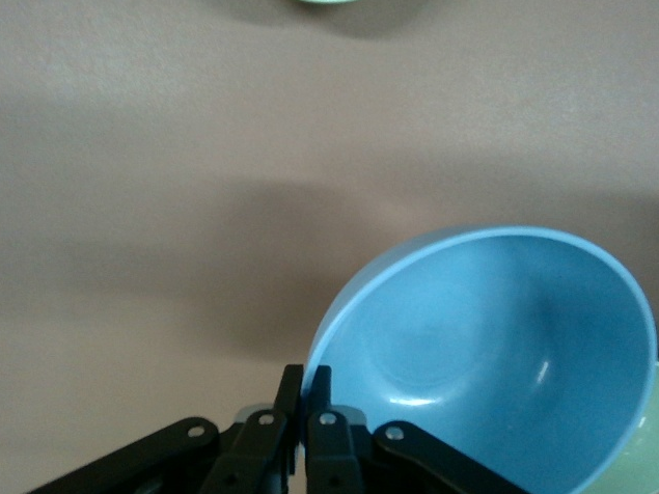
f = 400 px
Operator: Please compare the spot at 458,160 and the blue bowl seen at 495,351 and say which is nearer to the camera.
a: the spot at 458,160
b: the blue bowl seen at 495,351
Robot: b: the blue bowl seen at 495,351
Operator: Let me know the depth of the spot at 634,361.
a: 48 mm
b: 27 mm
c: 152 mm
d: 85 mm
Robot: c: 152 mm
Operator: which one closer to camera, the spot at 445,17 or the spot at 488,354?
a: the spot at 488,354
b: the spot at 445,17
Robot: a: the spot at 488,354
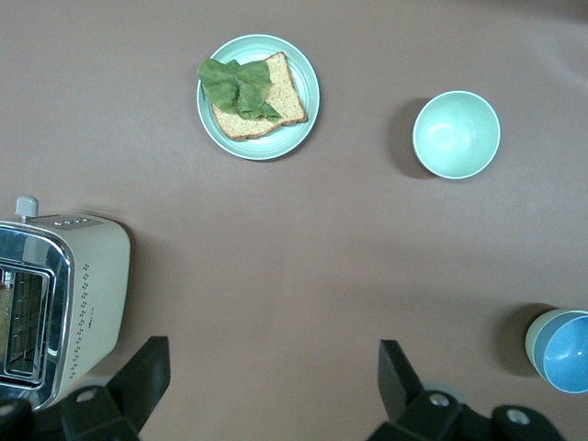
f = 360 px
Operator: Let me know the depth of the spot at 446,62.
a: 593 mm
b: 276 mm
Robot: a: 593 mm
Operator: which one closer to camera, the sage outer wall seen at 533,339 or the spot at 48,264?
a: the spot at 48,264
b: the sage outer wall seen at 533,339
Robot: a: the spot at 48,264
